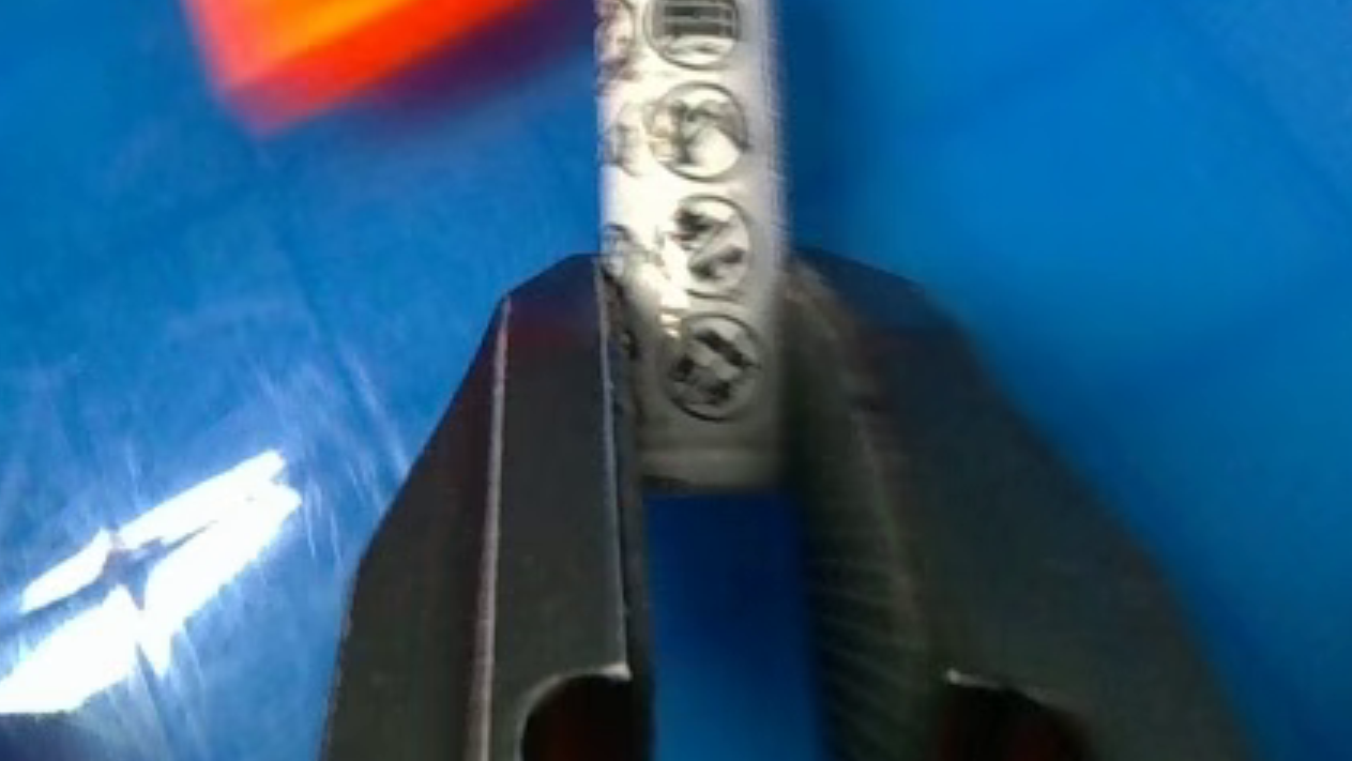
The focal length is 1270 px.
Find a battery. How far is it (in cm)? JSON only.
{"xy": [682, 174], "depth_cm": 9.4}
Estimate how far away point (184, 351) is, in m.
0.12
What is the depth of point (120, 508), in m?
0.12
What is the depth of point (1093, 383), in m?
0.10
